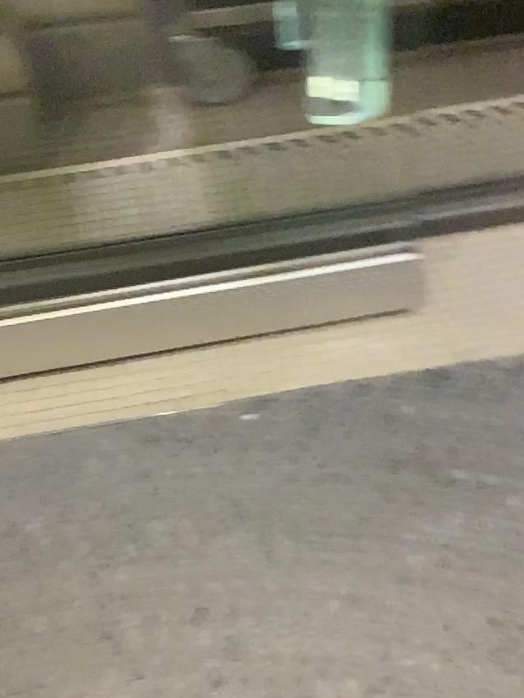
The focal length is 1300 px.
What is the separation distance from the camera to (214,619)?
153 centimetres

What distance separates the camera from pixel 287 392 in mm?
1772

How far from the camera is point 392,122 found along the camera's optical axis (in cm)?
223

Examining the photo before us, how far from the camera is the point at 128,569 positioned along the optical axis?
1585mm

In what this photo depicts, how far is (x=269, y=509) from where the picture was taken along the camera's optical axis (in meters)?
1.64

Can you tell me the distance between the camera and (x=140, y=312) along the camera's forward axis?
5.84 ft

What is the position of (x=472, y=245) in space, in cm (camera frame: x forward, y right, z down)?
(193, 31, -15)

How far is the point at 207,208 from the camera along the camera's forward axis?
6.88 feet

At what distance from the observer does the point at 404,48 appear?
2336mm

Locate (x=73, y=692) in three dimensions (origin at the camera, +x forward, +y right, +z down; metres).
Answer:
(1.47, -0.21, 0.39)

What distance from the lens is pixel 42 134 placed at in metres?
2.17
